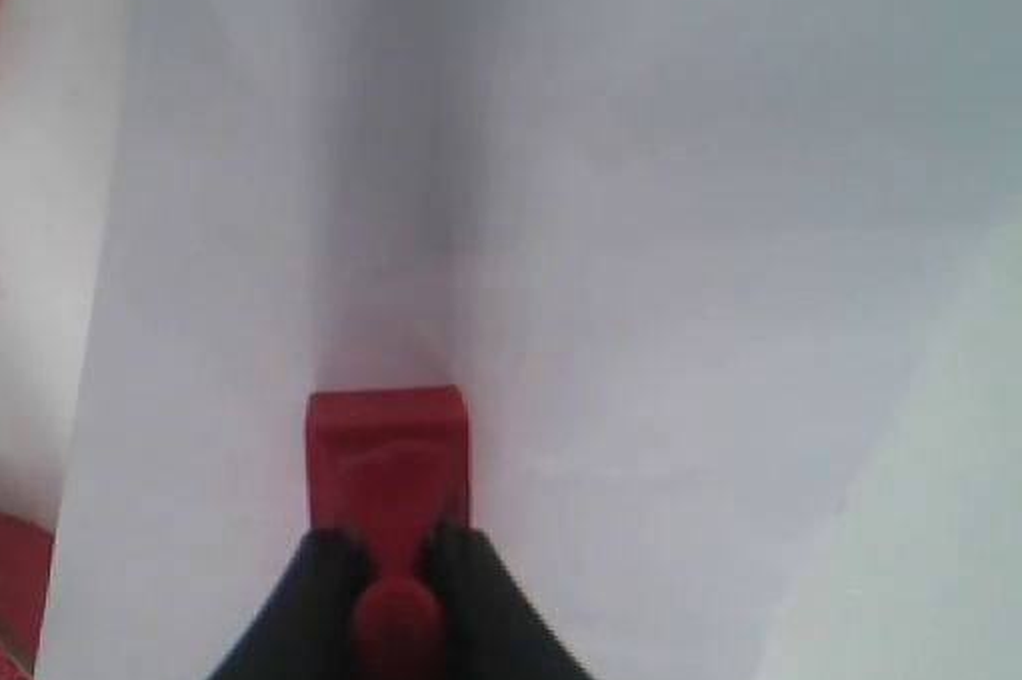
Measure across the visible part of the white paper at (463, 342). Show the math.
Actual span ≈ 12.5 cm
Edge pixels: (91, 342), (925, 342)
Apparent span = 925 − 91 = 834 px
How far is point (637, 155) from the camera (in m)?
0.126
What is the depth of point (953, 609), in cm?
13.7
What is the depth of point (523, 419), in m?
0.148
